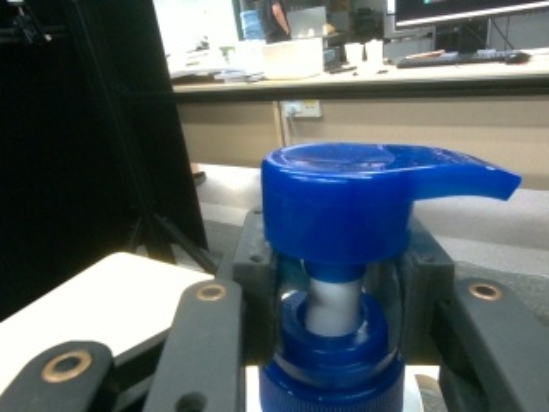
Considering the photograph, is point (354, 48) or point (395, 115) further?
point (354, 48)

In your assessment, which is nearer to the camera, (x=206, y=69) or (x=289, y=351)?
(x=289, y=351)

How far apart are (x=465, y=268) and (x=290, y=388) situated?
5.162ft

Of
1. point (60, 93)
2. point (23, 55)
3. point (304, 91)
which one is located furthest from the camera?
point (60, 93)

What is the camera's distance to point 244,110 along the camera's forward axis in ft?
5.610

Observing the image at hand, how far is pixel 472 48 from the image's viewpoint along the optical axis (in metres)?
1.567

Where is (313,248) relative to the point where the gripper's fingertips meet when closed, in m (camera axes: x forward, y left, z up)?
(-0.041, 0.007, -0.002)

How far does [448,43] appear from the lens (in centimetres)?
163.6

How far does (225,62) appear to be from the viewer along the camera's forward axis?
1906mm

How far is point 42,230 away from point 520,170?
5.508 feet

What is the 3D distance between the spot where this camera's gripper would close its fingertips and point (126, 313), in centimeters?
47.5

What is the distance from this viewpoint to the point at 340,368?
0.248 ft

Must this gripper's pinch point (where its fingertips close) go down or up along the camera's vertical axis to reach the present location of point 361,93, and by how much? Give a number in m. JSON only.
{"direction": "up", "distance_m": 0.305}

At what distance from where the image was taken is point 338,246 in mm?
70

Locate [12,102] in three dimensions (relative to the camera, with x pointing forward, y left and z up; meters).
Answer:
(1.189, 0.811, 0.323)

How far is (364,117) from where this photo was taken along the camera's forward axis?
144.2 centimetres

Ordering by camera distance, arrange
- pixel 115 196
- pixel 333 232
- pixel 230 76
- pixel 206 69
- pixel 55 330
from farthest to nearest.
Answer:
pixel 206 69, pixel 230 76, pixel 115 196, pixel 55 330, pixel 333 232

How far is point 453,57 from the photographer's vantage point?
146.8cm

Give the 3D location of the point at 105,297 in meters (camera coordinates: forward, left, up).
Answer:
(0.551, 0.244, -0.133)

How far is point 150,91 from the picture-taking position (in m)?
1.302

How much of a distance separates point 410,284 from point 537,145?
1.433 meters

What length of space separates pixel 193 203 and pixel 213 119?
0.549m

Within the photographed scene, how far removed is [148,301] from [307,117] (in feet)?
3.900

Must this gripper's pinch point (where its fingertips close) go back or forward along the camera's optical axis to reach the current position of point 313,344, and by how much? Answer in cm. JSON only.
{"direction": "back", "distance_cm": 3.4}

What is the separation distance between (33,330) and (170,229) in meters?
1.016

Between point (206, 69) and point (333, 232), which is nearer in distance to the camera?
point (333, 232)

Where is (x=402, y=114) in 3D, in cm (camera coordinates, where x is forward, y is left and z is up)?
(136.6, -47.7, 34.2)
